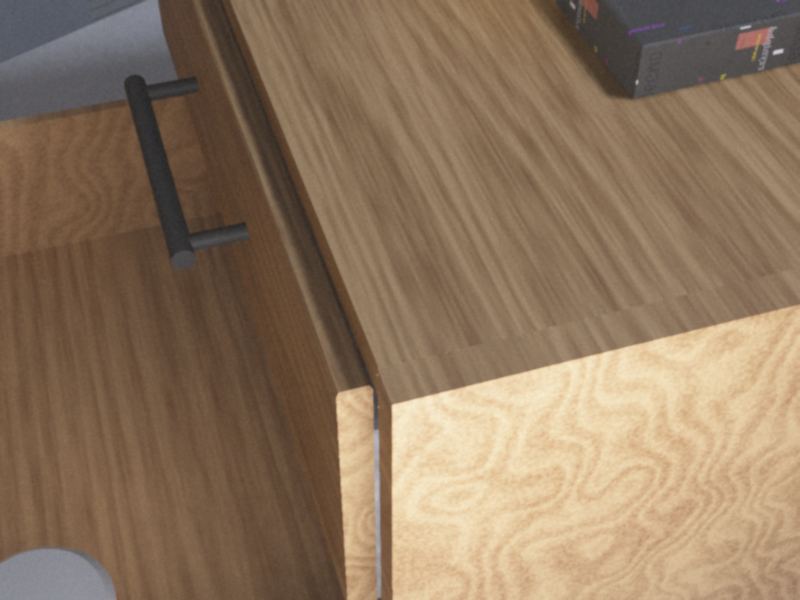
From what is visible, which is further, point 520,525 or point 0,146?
point 0,146

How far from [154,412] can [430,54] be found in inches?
13.51

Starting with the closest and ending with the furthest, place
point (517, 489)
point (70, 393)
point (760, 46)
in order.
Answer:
point (517, 489), point (760, 46), point (70, 393)

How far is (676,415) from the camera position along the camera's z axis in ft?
1.316

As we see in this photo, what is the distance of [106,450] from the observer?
2.317ft

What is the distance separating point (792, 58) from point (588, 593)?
0.226 m

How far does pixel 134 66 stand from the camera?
3.311 ft

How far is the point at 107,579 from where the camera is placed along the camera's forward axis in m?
0.511

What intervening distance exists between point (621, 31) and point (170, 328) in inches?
16.47

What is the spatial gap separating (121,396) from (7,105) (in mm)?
354

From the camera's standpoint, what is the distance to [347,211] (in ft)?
1.341

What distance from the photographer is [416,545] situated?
40.8 centimetres

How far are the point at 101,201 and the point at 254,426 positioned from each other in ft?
0.681

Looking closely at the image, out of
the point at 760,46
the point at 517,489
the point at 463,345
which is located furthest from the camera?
the point at 760,46

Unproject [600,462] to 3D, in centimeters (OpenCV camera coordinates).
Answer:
(6.9, 5.6, 40.7)

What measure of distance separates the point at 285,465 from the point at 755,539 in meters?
0.301

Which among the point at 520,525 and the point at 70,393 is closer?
the point at 520,525

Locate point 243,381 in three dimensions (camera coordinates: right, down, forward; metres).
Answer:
(-0.098, 0.051, 0.744)

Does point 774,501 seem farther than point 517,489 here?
Yes

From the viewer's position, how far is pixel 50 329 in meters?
0.774

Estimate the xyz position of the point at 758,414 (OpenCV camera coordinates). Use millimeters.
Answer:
(126, 40, 417)

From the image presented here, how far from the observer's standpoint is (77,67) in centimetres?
100.8

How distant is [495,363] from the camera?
0.360m
